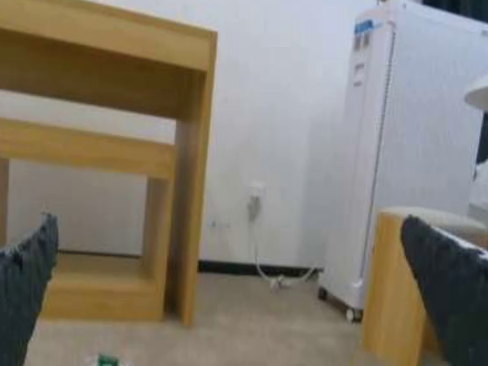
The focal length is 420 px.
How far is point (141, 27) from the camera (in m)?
1.36
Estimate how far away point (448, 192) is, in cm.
185.6
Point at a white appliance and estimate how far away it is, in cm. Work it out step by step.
Pixel: (407, 145)
Opposite edges: (336, 152), (473, 177)
Size in the image = sqrt((473 - 336)^2 + (177 - 152)^2) = 139 px
True size ≈ 59.6 cm
Distance = focal length * true size / size in the image = 420 * 59.6 / 139 = 180.1 cm
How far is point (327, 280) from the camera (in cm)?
202.5
